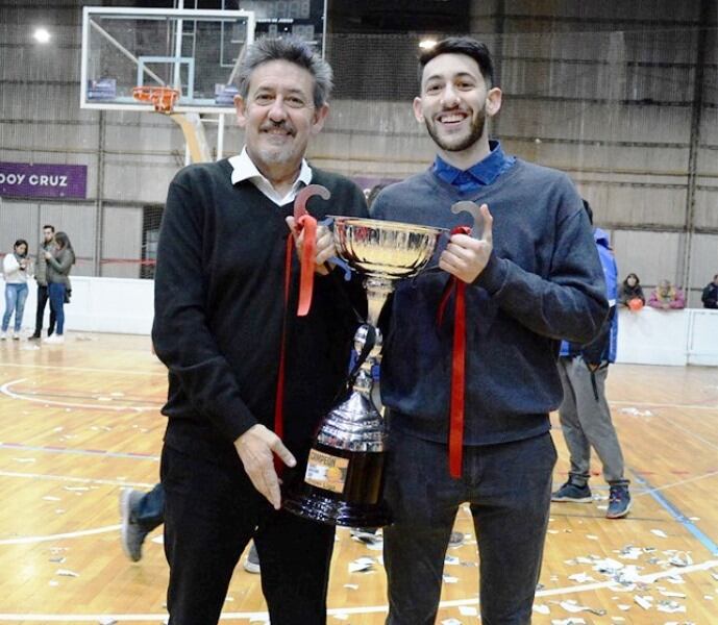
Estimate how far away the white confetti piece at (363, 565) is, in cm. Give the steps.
Endpoints: (349, 565), (374, 564)
Actual size: about 10.4 cm
Size in the image = sqrt((374 - 349)^2 + (565 - 564)^2) = 25 px
Focal length: about 850 px
Depth = focal length * actual size / size in the image = 850 * 10.4 / 25 = 353.6 cm
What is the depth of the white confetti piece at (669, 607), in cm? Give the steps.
Endpoints: (656, 606), (685, 606)
Actual size: about 10.7 cm
Size in the image = 685 - 656 = 29 px
Depth = focal length * actual size / size in the image = 850 * 10.7 / 29 = 313.6 cm
